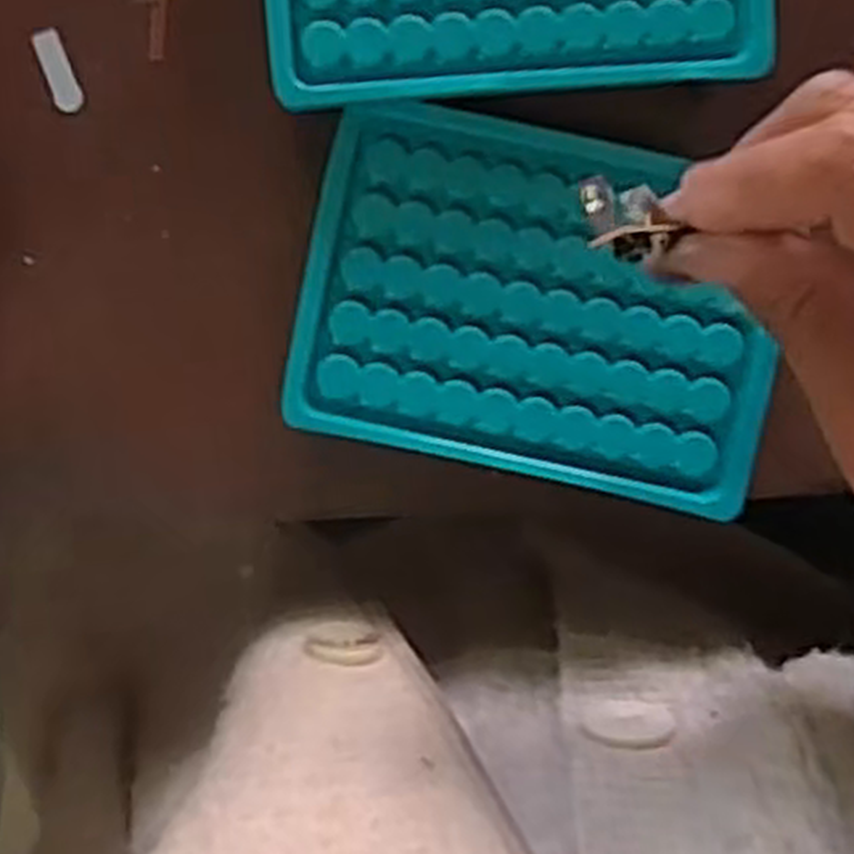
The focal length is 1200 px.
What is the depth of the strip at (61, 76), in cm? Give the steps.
Edge pixels: (43, 29), (74, 114)
Real span ~ 2.6 cm
Apparent span = sqrt((74 - 43)**2 + (114 - 29)**2) = 90 px
Distance = focal length * real span / apparent span = 1200 * 2.6 / 90 = 34.7 cm
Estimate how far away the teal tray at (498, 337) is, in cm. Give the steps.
Edge pixels: (307, 253), (778, 356)
Real span ~ 13.7 cm
Apparent span = sqrt((778 - 307)**2 + (356 - 253)**2) = 482 px
Distance = focal length * real span / apparent span = 1200 * 13.7 / 482 = 34.1 cm
